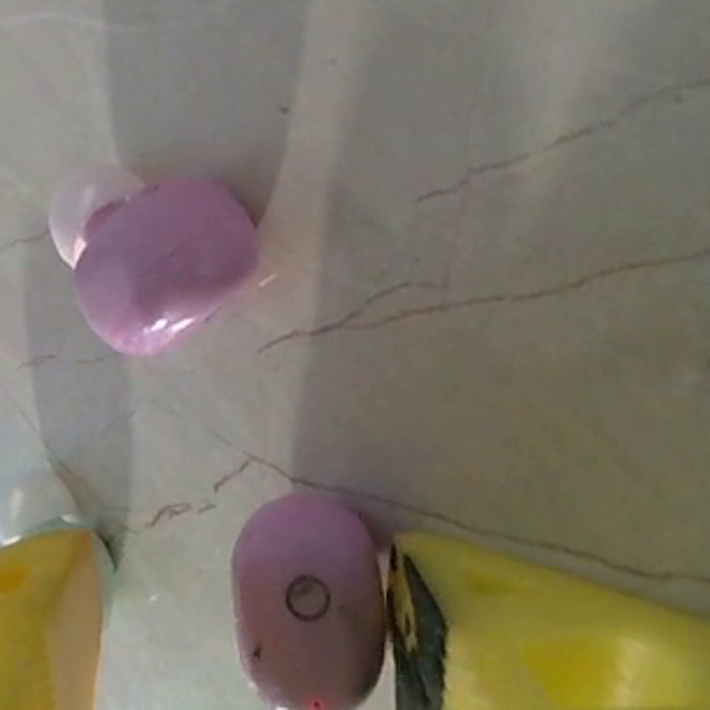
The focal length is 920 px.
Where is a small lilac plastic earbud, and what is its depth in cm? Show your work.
Position in the image: (310, 597)
Edges: (237, 615), (383, 603)
Span in the image = √((383 − 237)² + (615 − 603)²) = 146 px
Actual span ≈ 1.5 cm
Depth = focal length × actual span ÷ span in the image = 920 × 1.5 ÷ 146 = 9.5 cm
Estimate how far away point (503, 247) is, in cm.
7.3
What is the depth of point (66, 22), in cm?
10.4
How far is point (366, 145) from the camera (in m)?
0.080
